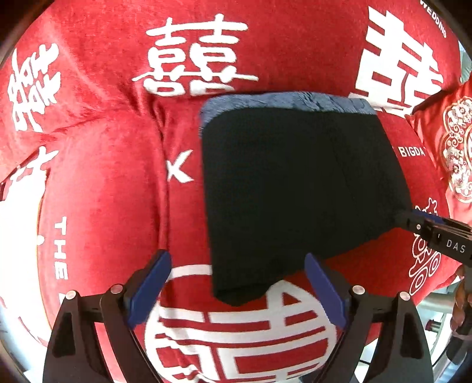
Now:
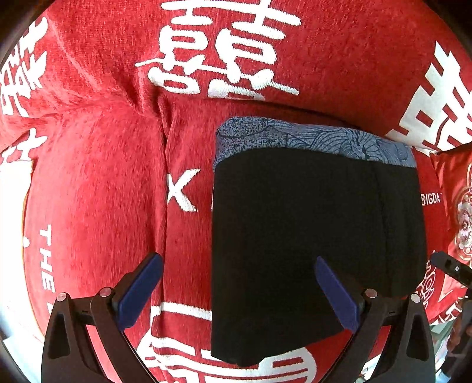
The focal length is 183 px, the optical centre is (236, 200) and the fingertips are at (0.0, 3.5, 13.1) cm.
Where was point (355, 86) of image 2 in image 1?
[303, 62]
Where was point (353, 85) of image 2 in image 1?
[301, 62]
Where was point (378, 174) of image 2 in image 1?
[337, 123]
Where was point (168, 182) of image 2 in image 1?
[167, 166]
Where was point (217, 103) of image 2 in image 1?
[200, 102]
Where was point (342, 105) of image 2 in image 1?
[296, 80]
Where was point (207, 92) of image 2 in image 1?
[190, 91]
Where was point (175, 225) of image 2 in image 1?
[176, 197]
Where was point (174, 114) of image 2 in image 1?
[167, 115]
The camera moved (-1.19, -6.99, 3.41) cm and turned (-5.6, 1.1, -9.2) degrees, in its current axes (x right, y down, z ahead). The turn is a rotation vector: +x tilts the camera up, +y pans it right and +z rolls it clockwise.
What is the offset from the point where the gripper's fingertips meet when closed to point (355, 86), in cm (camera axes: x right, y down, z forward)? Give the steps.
Same point in image 1: (303, 62)
Lens distortion: too large to triangulate
Depth by eye ≈ 14.9 cm
Right of the camera ≈ 13.9 cm
Down from the camera ≈ -13.4 cm
Offset = (right, down, depth) - fingertips = (13.9, -13.4, 14.9) - (0.0, 3.5, 13.1) = (13.9, -16.9, 1.8) cm
Is that point where the fingertips would close? no
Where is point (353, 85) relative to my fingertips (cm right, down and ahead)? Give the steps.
Same point in image 1: (301, 62)
Lens distortion: too large to triangulate
Depth by eye ≈ 14.9 cm
Right of the camera ≈ 13.5 cm
Down from the camera ≈ -13.4 cm
Offset = (right, down, depth) - fingertips = (13.5, -13.4, 14.9) - (0.0, 3.5, 13.1) = (13.5, -16.9, 1.8) cm
Is that point where the fingertips would close? no
